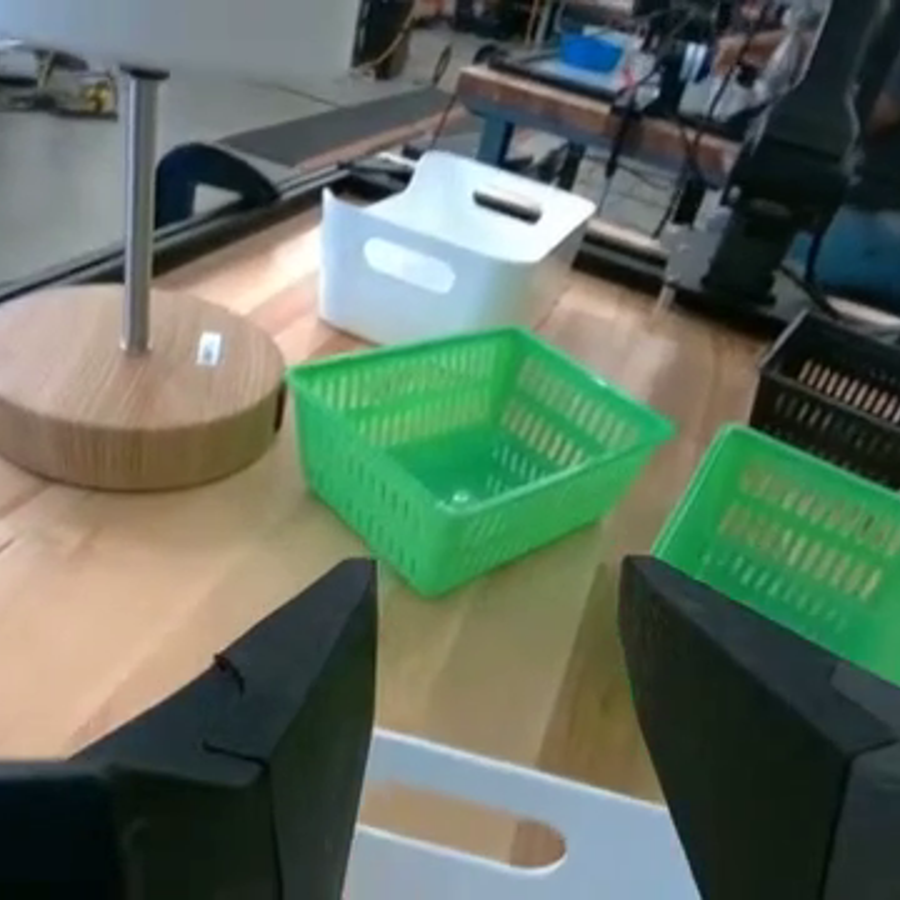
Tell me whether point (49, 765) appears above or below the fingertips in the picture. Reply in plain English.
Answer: In the picture, point (49, 765) is below the fingertips.
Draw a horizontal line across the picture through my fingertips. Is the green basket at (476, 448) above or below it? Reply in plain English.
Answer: In the picture, the green basket at (476, 448) is above the fingertips.
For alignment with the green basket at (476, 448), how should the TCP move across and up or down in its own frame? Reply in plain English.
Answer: To center the green basket at (476, 448) on the tool axis, the gripper moves 10 mm right and 91 mm down.
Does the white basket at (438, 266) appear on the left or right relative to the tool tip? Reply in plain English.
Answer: Aligning the TCP with the white basket at (438, 266) requires a shift to the left.
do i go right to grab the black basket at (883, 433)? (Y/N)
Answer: Y.
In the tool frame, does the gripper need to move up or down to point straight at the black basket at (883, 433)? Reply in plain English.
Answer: For pointing at the black basket at (883, 433), the required vertical shift in the end effector's frame is down.
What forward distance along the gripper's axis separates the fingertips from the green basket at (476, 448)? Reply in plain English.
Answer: Along the gripper's pointing direction, the green basket at (476, 448) lies ahead of the fingertips by 320 mm.
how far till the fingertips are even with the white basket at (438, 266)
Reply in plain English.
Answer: Depth-wise, along the approach, the white basket at (438, 266) lies in front of the fingers by 387 mm.
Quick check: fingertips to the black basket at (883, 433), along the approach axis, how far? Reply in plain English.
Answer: Moving straight along its axis, the tool tip reaches the level of the black basket at (883, 433) after 340 mm.
